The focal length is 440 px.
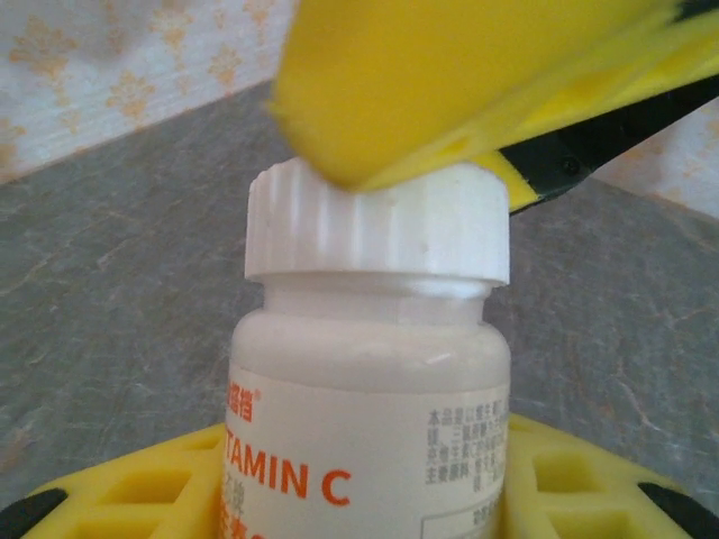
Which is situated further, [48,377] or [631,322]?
[631,322]

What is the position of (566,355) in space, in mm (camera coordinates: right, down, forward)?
(167, 67, 344)

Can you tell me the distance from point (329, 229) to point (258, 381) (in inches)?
0.86

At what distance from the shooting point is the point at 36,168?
0.430 meters

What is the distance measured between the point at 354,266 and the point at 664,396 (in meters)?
0.370

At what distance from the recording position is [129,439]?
25.7 cm

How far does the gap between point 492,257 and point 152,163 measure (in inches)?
18.64

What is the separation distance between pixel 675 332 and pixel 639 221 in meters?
0.171

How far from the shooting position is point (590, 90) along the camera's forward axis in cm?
5.1

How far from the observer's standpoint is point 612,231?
1.567ft

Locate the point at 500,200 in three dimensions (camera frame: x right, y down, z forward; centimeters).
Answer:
(2.1, -1.0, 6.3)

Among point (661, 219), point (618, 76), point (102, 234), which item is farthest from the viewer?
point (661, 219)

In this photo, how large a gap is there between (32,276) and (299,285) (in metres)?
0.364

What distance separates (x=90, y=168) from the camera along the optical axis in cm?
44.0

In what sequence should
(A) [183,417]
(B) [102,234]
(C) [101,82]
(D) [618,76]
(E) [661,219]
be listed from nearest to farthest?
(D) [618,76] < (A) [183,417] < (B) [102,234] < (C) [101,82] < (E) [661,219]

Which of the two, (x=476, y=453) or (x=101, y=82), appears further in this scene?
(x=101, y=82)

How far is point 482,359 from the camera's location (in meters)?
0.058

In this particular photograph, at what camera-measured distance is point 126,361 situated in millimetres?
293

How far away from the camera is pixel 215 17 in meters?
0.534

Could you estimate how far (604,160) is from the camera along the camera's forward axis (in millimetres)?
126

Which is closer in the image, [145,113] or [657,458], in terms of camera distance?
[657,458]

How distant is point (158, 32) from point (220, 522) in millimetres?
549

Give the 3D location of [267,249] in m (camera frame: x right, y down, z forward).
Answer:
(-0.012, -0.003, 0.061)
